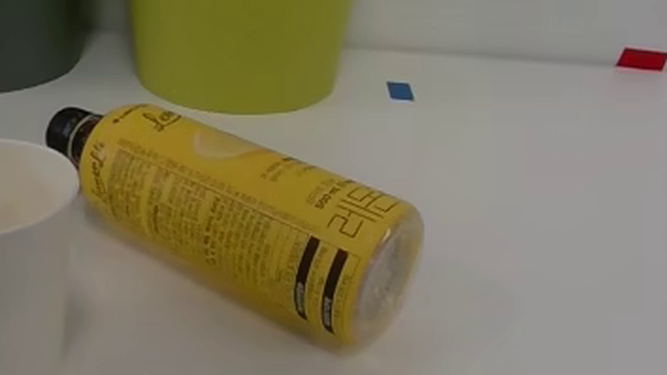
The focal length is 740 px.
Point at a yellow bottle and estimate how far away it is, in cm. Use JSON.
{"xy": [321, 255], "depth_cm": 29.1}
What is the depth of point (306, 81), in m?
0.540
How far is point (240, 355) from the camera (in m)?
0.314
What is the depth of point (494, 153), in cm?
50.6
